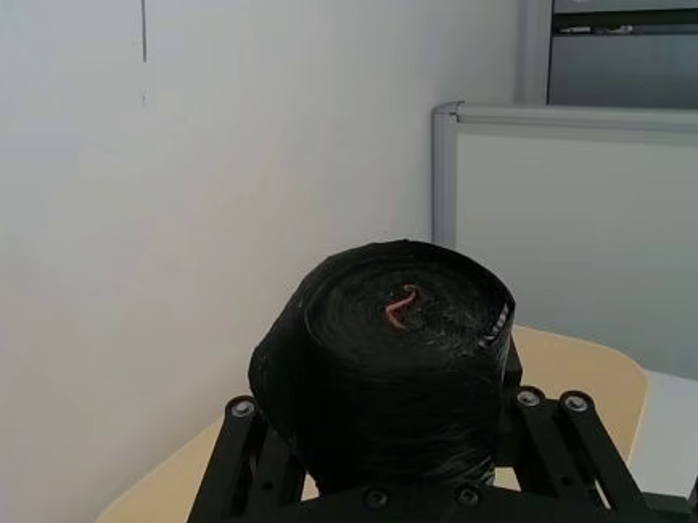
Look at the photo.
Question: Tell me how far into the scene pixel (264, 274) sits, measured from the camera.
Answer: 53.4 centimeters.

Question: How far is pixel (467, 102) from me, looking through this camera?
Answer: 73.3 centimeters.

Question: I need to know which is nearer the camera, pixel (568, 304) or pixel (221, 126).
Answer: Pixel (221, 126).

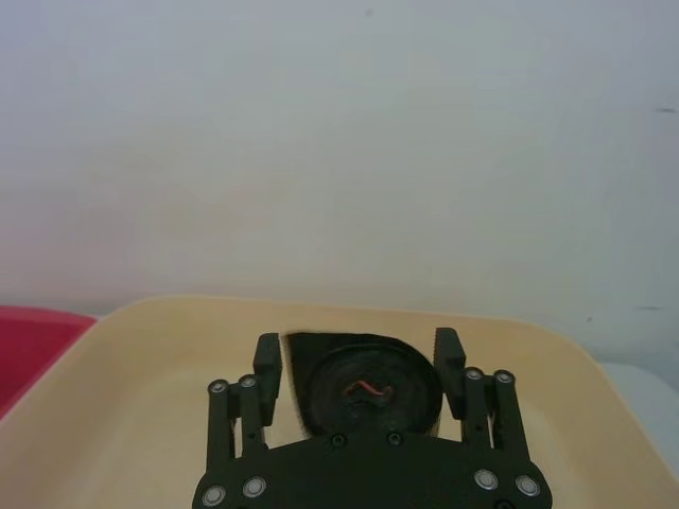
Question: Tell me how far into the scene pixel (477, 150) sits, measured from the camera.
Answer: 30.1 centimeters.

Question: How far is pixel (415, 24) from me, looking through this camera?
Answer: 26.0 centimeters.

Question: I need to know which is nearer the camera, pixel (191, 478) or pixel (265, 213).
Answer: Pixel (191, 478).

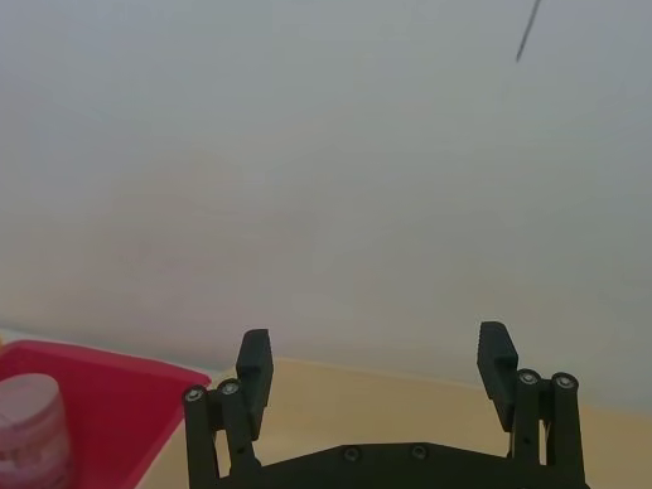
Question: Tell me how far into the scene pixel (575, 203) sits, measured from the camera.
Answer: 34.5 centimeters.

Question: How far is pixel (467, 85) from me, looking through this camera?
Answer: 32.5 centimeters.

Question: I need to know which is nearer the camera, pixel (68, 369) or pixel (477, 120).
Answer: Pixel (477, 120).

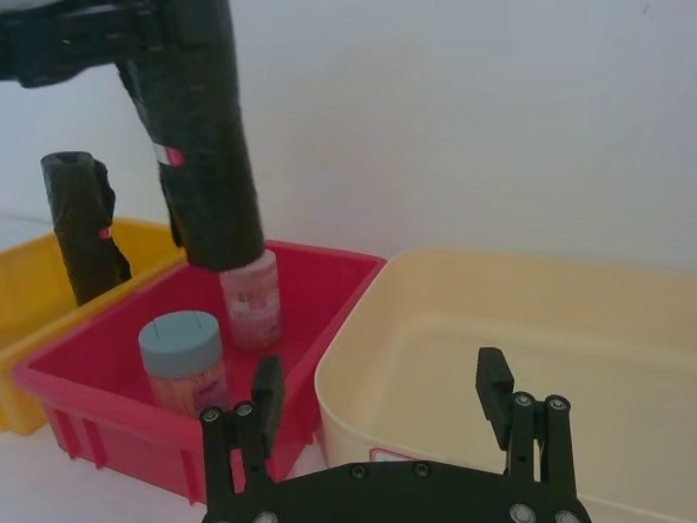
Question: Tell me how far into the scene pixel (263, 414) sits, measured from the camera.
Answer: 15.1 centimeters.

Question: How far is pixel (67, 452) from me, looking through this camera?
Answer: 31.7 centimeters.

